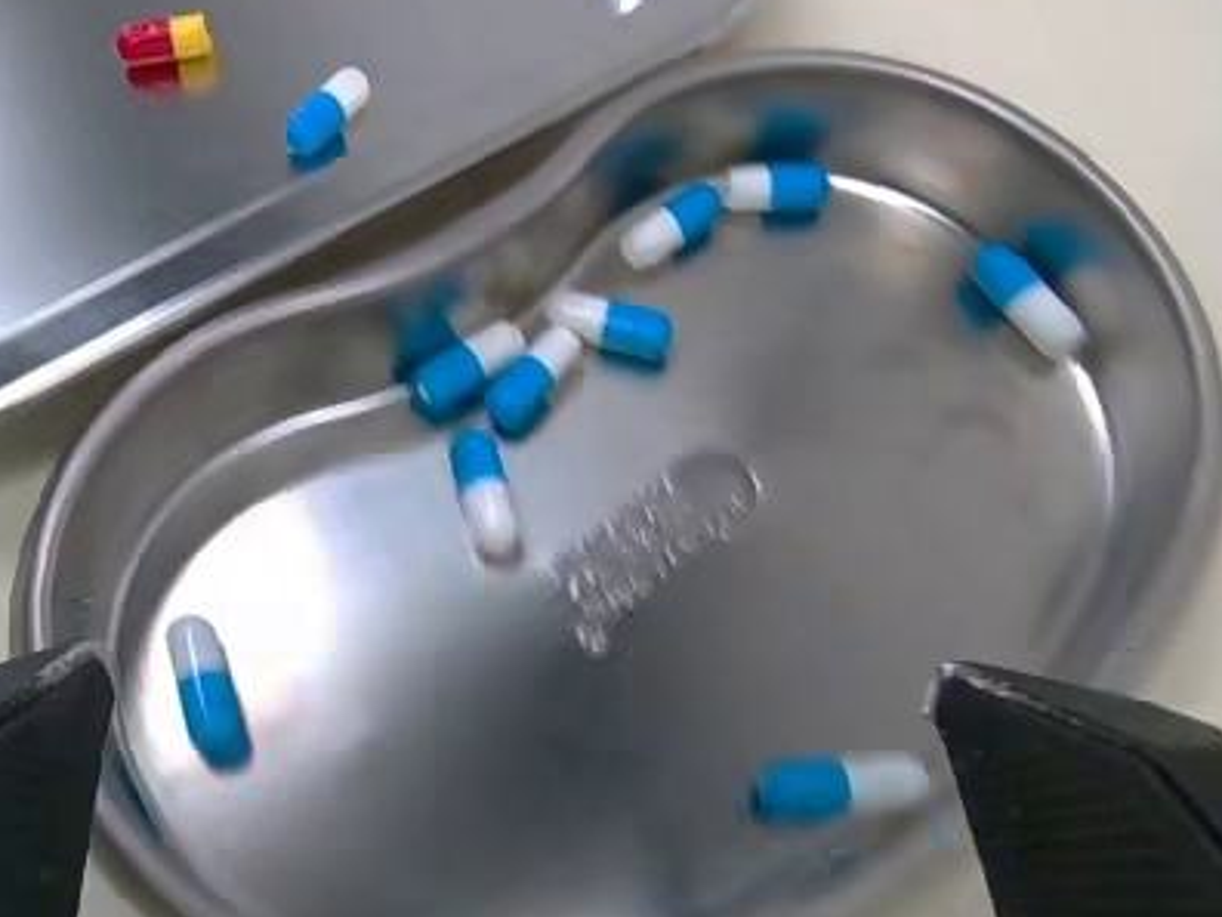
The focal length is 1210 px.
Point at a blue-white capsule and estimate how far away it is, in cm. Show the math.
Pixel: (211, 708)
Opposite edges: (189, 616), (226, 765)
Apparent size = sqrt((226 - 189)**2 + (765 - 616)**2) = 154 px
Actual size ~ 2.2 cm
Depth = focal length * actual size / apparent size = 1210 * 2.2 / 154 = 17.3 cm
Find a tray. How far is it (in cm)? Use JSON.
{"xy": [486, 832], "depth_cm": 16.6}
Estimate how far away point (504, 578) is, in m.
0.182
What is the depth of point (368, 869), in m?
0.163
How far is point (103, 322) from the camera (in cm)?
17.4
